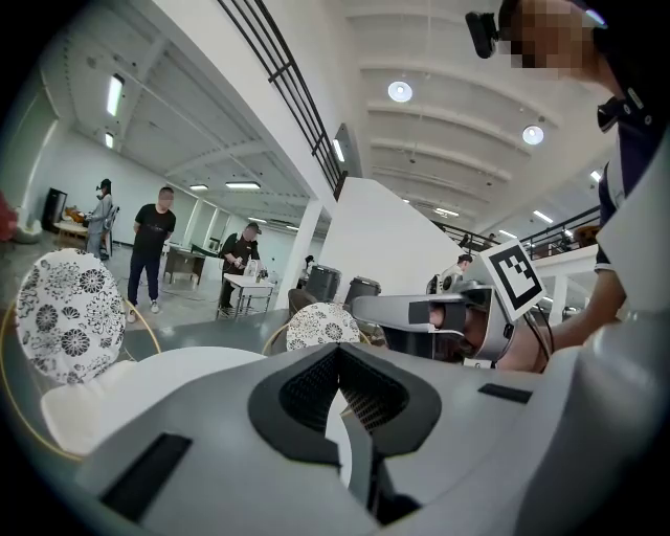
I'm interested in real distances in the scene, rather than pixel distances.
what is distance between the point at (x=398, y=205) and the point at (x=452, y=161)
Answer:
approx 320.1 cm
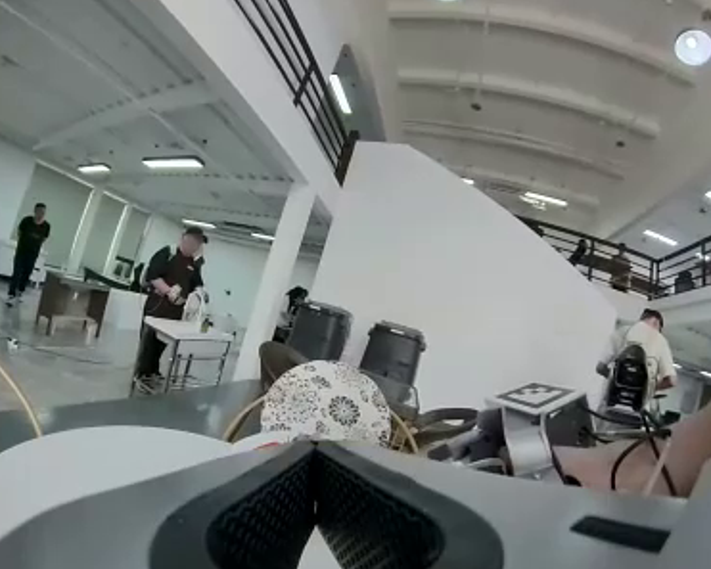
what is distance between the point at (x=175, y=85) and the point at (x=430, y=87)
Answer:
approx 448.4 cm
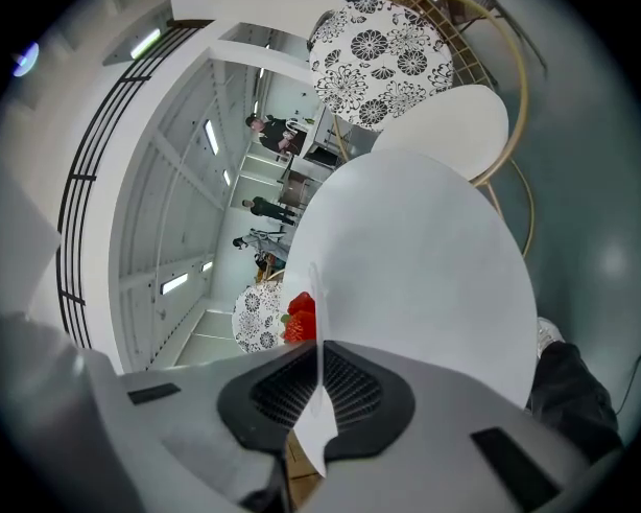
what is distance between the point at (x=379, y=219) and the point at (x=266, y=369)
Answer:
approx 14.4 cm
